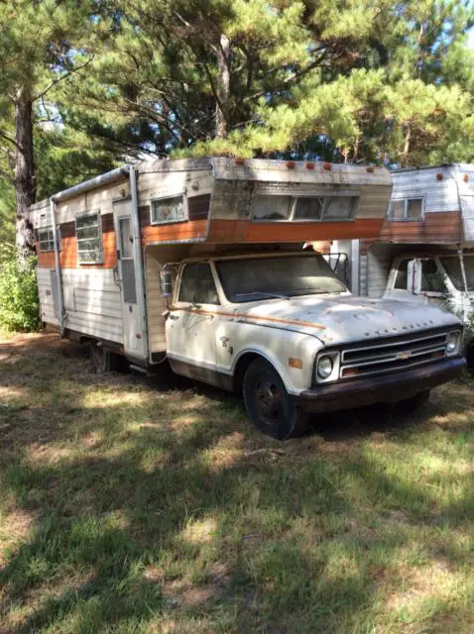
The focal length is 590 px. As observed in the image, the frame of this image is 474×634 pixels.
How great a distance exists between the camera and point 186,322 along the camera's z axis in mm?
6129

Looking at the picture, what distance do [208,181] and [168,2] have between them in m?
6.93

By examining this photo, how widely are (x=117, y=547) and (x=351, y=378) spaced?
2.19 meters

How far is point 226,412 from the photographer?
576 cm

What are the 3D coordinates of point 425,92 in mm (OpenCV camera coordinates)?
(3579, -4255, 11141)

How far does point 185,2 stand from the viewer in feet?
33.2

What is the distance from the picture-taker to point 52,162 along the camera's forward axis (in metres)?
15.0

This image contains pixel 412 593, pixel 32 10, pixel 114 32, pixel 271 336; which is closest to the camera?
pixel 412 593

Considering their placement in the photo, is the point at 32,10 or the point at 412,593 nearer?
the point at 412,593

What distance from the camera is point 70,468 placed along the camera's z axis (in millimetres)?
4512

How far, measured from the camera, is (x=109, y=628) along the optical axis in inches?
104

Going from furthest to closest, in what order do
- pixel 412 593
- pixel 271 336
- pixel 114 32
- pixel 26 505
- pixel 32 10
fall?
pixel 114 32 > pixel 32 10 > pixel 271 336 > pixel 26 505 > pixel 412 593

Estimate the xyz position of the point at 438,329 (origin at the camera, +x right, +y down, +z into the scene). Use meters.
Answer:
(1.76, 0.11, 5.13)

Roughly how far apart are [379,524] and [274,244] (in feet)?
11.9

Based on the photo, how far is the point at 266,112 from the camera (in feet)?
36.6

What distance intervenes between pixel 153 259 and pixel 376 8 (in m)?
7.91

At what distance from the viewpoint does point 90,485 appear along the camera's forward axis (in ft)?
13.8

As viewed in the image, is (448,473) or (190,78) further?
(190,78)

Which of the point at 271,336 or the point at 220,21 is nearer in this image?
the point at 271,336

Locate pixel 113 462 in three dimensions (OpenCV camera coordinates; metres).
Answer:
(-0.97, 1.14, 4.60)

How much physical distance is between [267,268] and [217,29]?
644cm

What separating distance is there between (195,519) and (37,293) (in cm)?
943

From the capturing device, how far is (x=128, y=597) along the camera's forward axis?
2879mm
